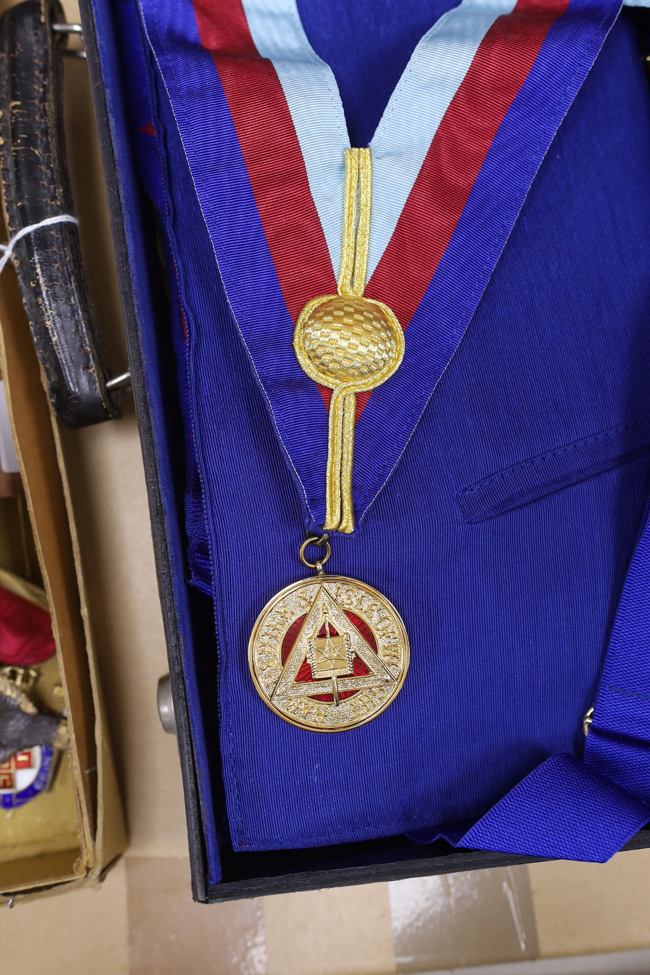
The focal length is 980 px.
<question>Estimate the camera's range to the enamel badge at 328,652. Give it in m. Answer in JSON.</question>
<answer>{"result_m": 0.461}</answer>
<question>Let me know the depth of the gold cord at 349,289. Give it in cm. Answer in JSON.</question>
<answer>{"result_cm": 46.3}</answer>
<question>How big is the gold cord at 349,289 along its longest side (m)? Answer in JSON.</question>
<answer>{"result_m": 0.179}</answer>
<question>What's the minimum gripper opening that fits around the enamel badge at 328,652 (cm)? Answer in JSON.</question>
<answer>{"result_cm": 7.5}</answer>
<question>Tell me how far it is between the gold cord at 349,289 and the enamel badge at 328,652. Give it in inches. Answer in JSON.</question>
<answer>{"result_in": 6.7}</answer>
